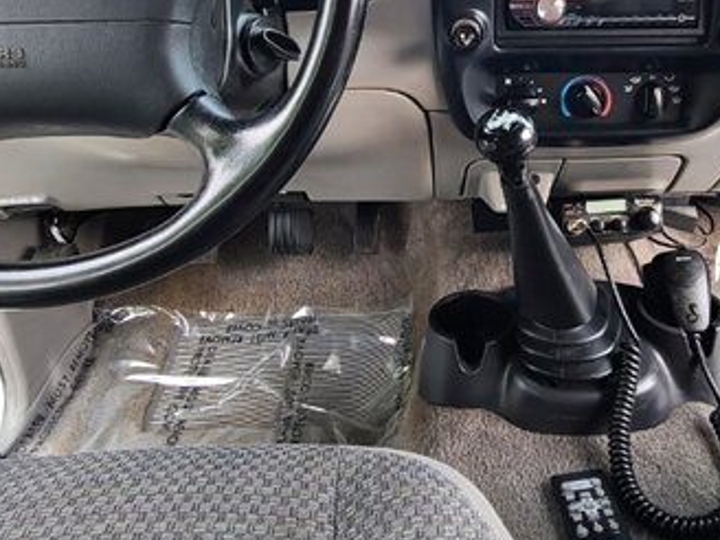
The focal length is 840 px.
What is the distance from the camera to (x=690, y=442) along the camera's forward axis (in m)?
1.37

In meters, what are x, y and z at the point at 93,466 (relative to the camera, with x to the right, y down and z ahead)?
(-0.24, 0.17, 0.86)

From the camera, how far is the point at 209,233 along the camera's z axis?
69cm

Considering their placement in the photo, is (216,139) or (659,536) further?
(659,536)

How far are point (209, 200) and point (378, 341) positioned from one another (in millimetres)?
1028

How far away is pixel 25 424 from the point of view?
159 cm

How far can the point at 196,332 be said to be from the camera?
1.75 m

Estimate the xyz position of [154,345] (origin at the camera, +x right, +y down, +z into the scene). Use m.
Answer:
(-0.39, 0.13, 1.75)

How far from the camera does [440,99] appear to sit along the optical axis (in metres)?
1.14

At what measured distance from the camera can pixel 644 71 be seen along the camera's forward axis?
1.05 m

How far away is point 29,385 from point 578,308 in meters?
0.96

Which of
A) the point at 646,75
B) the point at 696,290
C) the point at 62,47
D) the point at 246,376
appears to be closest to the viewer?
the point at 62,47

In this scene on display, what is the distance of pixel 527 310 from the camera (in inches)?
50.6

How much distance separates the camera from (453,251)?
5.66ft

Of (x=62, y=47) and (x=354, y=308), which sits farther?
(x=354, y=308)

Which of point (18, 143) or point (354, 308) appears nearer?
point (18, 143)

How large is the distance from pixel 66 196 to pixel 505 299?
2.45ft

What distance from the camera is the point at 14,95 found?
2.39 ft

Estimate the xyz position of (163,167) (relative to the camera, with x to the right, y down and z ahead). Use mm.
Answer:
(-289, -160, 1298)

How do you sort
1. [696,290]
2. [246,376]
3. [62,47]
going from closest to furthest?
[62,47], [696,290], [246,376]

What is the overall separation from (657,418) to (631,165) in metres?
0.42

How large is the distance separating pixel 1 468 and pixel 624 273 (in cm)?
118

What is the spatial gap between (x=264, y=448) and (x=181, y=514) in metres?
0.12
